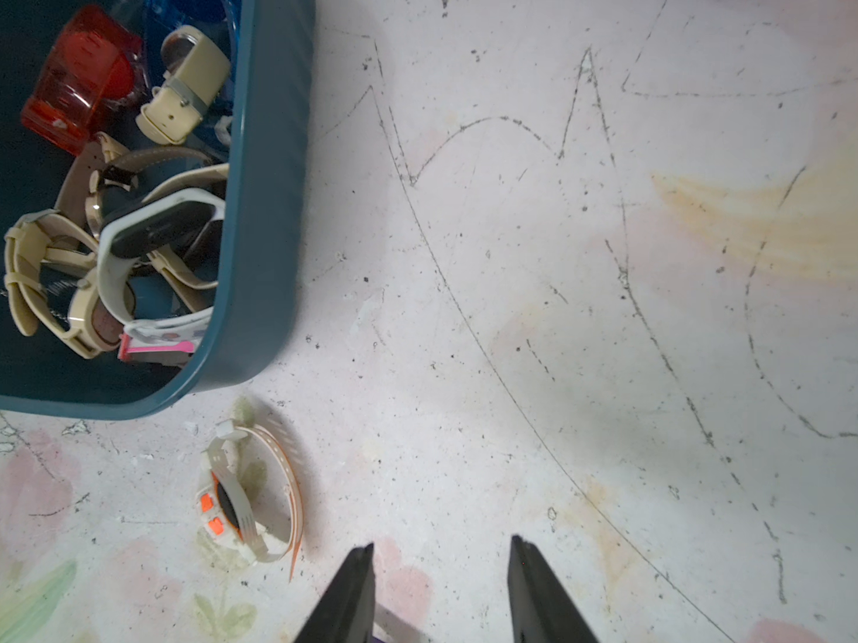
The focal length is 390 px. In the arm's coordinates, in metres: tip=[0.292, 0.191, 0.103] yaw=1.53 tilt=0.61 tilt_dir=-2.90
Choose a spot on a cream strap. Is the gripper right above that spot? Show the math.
Cream strap: pixel (230, 432)
Where the gripper would land: (476, 485)
Gap right in the picture ≈ -0.117 m
Gap up in the picture ≈ 0.021 m
Picture right, in the arm's axes = (cos(yaw), sin(yaw)) = (cos(1.53), sin(1.53)) = (0.041, 0.999)
Picture up, in the arm's axes = (-sin(yaw), cos(yaw)) = (-0.999, 0.041)
Move = gap right · picture right + gap up · picture up = -0.117 · (0.041, 0.999) + 0.021 · (-0.999, 0.041) = (-0.026, -0.116) m
Target = tip + move = (0.292, 0.191) + (-0.026, -0.116) = (0.266, 0.075) m
Length of the move = √((-0.026)² + (-0.116)²) = 0.119 m
Lined up (within 0.02 m)? 0.119 ≥ 0.02, so no
